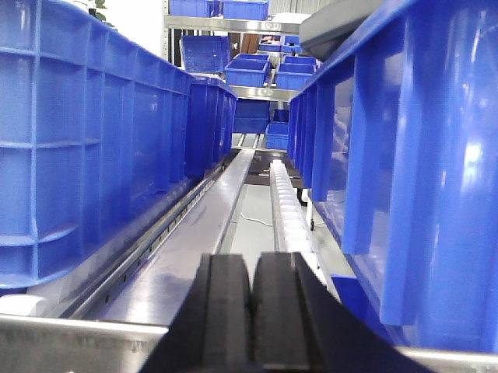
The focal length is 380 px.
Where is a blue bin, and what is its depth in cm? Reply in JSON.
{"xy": [89, 155], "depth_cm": 26.6}
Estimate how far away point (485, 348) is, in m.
0.172
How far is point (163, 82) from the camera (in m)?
0.441
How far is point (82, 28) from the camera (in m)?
0.242
